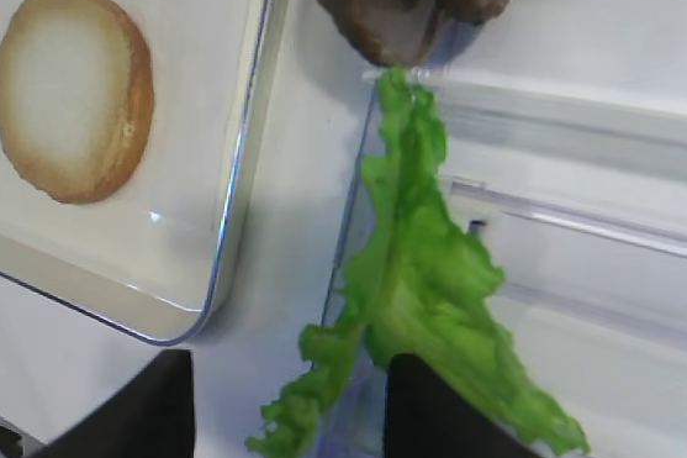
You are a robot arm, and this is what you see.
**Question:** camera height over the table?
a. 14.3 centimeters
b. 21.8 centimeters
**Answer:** b. 21.8 centimeters

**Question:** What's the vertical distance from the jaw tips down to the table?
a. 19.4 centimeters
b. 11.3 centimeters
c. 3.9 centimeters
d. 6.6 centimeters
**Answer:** b. 11.3 centimeters

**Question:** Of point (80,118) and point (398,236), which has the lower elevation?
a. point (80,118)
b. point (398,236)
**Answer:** a. point (80,118)

